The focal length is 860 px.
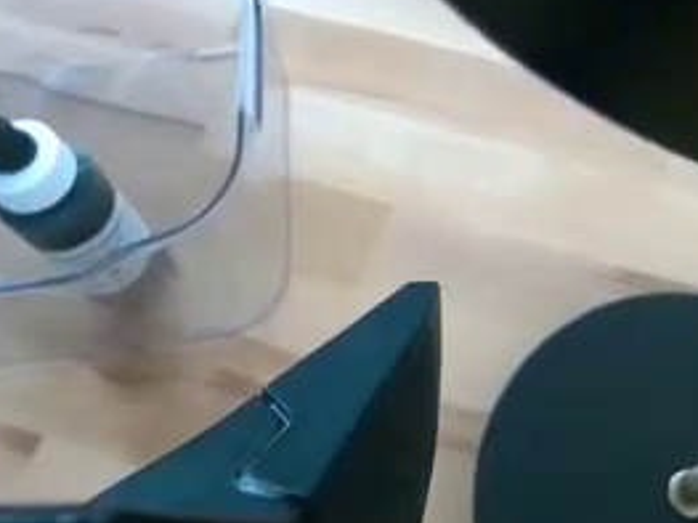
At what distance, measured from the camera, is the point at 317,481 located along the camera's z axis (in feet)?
0.210

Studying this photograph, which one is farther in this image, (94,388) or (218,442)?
(94,388)

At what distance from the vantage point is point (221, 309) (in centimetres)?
37.4

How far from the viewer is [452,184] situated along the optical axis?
0.380 meters

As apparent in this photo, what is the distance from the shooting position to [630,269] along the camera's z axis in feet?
1.145

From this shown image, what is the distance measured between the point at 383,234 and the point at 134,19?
178 millimetres

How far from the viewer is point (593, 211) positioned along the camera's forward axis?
362mm

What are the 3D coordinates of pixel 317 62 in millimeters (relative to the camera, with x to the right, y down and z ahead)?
(-14, -96, 419)

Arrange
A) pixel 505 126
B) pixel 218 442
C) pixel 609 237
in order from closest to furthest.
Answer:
pixel 218 442
pixel 609 237
pixel 505 126

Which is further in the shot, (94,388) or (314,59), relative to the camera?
(314,59)

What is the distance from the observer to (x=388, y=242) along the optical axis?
37.4 cm

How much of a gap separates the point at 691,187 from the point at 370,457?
1.065ft

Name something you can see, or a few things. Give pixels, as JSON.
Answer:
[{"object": "clear tub", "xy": [179, 54]}]

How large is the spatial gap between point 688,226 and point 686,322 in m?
0.060

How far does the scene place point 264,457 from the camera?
2.66 inches

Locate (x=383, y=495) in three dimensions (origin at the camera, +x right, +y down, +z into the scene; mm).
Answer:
(3, 21, 80)

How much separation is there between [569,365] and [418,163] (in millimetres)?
121

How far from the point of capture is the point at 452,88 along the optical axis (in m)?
0.399
